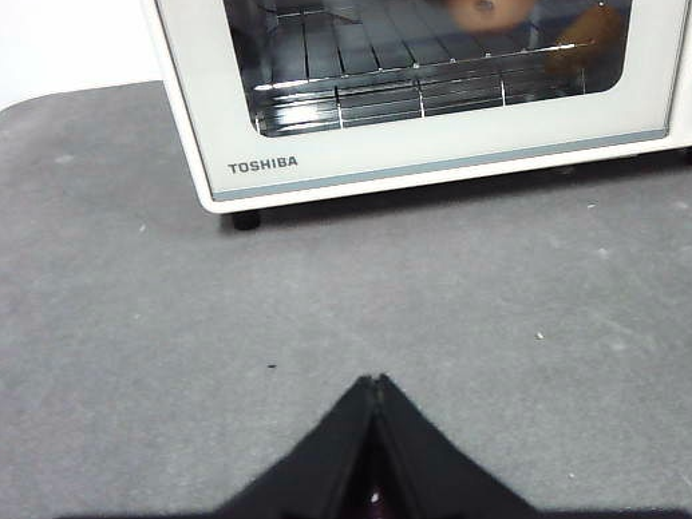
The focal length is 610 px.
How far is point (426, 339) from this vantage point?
1.010ft

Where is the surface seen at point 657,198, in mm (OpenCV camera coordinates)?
(203, -40, 389)

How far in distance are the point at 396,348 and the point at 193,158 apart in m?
0.171

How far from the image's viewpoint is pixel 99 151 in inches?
23.07

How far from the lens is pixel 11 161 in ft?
1.951

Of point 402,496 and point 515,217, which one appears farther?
point 515,217

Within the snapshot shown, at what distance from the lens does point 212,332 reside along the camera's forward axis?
338 millimetres

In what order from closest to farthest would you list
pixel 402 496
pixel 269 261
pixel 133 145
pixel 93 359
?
1. pixel 402 496
2. pixel 93 359
3. pixel 269 261
4. pixel 133 145

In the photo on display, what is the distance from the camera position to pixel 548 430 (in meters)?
0.251

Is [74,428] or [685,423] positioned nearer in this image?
[685,423]

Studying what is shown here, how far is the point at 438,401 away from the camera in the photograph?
0.894 feet

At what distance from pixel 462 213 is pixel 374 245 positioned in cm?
6.7

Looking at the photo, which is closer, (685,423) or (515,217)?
(685,423)

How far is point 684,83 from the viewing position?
1.199 feet

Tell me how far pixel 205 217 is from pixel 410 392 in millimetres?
235

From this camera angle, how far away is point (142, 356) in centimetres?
33.0

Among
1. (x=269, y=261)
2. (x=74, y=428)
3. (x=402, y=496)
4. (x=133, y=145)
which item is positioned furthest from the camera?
(x=133, y=145)

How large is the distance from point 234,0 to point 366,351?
0.196 metres

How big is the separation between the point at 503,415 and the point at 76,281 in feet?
0.933

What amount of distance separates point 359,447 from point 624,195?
0.356m

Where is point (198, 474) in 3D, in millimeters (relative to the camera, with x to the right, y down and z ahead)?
(-62, 91, 260)

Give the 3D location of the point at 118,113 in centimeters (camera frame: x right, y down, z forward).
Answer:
(-24.4, -15.7, 67.1)

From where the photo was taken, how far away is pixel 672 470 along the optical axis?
228 mm
